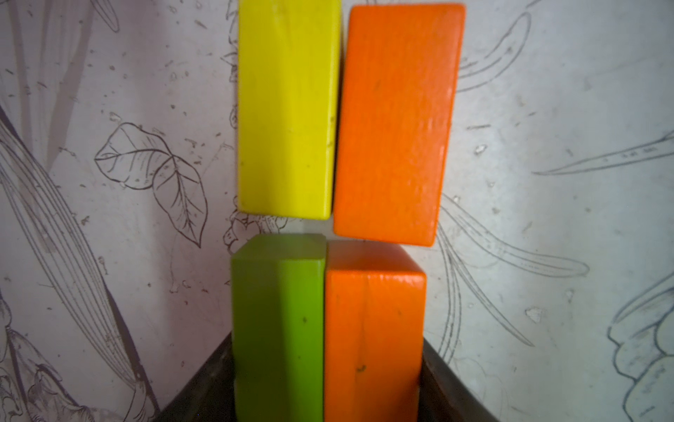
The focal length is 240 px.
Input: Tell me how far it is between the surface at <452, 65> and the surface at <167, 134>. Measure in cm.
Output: 11.5 cm
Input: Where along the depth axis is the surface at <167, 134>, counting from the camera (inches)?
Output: 4.3 in
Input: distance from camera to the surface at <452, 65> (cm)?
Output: 6.1 cm
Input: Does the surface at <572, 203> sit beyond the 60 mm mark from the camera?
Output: Yes
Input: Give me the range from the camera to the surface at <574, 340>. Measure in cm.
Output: 9.2 cm
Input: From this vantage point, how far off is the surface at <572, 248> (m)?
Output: 0.088 m
